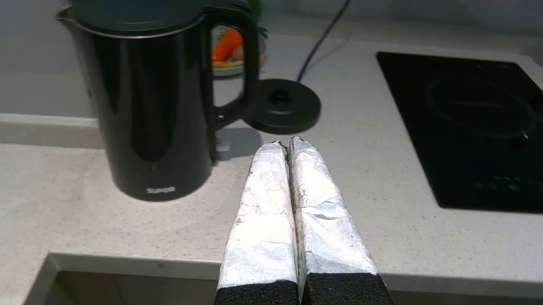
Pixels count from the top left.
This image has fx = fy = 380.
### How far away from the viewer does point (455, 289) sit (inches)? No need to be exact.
18 inches

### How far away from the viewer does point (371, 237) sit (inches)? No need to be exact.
18 inches

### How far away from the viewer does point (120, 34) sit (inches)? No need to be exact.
13 inches

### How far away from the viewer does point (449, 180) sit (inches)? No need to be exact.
22 inches

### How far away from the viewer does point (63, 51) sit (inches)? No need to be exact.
17 inches

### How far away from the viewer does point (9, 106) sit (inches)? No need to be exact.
19 inches

